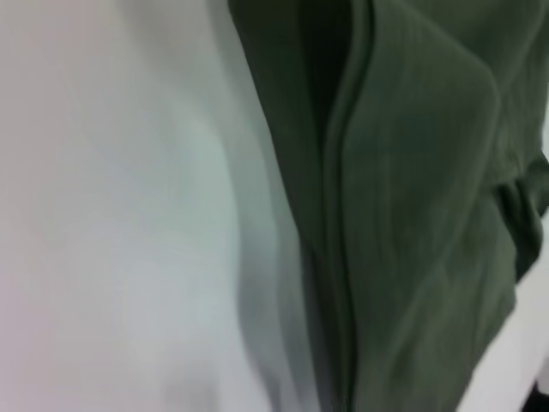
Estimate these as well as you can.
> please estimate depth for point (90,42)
About 15.0 cm
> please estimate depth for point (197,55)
About 18.0 cm
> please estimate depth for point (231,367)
About 18.3 cm
